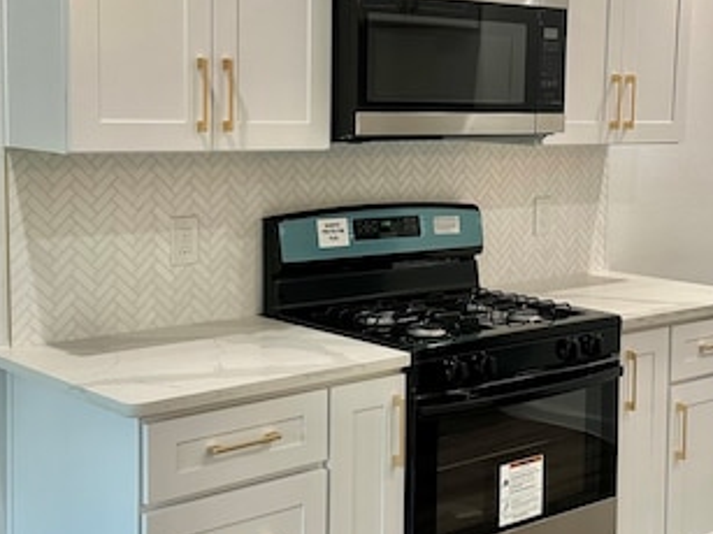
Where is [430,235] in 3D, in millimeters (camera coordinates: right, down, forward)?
(208, -88, 3448)

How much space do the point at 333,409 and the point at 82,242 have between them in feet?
2.38

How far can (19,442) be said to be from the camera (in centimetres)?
280

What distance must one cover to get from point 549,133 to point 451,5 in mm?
521

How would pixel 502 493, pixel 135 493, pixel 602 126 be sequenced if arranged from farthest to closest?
pixel 602 126
pixel 502 493
pixel 135 493

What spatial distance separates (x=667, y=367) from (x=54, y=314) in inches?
64.5

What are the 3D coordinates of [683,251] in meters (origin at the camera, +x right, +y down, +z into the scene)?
(1.17, -0.05, 4.37)

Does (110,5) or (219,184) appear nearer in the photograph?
(110,5)

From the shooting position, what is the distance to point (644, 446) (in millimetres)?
3363

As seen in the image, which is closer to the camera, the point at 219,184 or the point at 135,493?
the point at 135,493

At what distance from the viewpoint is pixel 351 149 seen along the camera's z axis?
132 inches

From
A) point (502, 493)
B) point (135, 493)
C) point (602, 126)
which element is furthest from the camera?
point (602, 126)

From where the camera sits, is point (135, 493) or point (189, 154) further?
point (189, 154)

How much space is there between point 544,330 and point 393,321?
0.37 m

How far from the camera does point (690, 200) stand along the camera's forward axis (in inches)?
172

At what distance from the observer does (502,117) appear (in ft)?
10.6

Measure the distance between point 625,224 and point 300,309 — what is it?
1.44 meters

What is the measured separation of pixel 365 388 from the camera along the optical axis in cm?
270

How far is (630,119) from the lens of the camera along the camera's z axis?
361cm

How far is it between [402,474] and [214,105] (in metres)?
0.92

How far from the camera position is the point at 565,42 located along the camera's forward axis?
3349 millimetres

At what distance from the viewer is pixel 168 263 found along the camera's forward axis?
3.01 metres

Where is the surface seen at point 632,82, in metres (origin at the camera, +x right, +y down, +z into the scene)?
(0.81, -0.54, 3.60)
